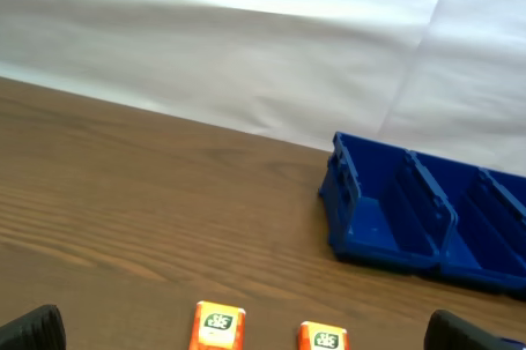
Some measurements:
Prompt: Is the blue three-compartment tray near x=480, y=245 at a distance of less than 700 millimetres from the tips of the gripper fingers?
Response: yes

